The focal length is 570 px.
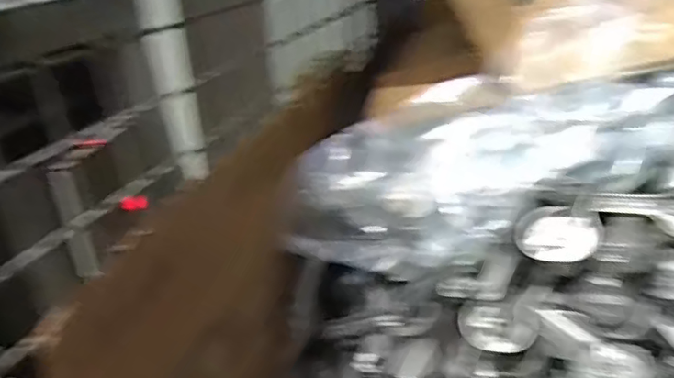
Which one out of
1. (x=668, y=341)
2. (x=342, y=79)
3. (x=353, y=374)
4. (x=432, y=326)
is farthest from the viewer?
(x=342, y=79)

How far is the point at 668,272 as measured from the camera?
0.524m

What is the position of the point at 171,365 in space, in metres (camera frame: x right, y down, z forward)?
(-0.128, 0.137, 0.441)

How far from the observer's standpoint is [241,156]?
581 mm

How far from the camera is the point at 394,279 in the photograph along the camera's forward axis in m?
0.653

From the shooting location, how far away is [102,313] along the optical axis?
35.0cm

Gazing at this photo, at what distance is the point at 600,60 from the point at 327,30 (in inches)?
13.24

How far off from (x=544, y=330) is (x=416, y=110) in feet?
0.849

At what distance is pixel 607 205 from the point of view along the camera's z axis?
53.7cm

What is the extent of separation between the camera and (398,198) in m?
0.595

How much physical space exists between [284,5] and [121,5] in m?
0.370

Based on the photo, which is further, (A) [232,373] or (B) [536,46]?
(B) [536,46]

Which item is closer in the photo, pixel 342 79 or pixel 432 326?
pixel 432 326

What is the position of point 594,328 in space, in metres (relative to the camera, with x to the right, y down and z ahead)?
(0.253, 0.137, 0.558)

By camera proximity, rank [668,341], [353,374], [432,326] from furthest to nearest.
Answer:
[353,374] → [432,326] → [668,341]

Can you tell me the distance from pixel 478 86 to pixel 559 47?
0.107m

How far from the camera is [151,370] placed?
421 millimetres

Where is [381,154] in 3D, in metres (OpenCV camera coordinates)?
(0.046, -0.036, 0.588)

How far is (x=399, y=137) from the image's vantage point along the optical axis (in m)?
0.588

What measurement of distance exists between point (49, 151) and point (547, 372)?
0.511 meters

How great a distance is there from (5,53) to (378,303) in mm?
462

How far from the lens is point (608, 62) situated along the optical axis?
1.949 feet

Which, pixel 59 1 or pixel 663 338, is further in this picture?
pixel 59 1
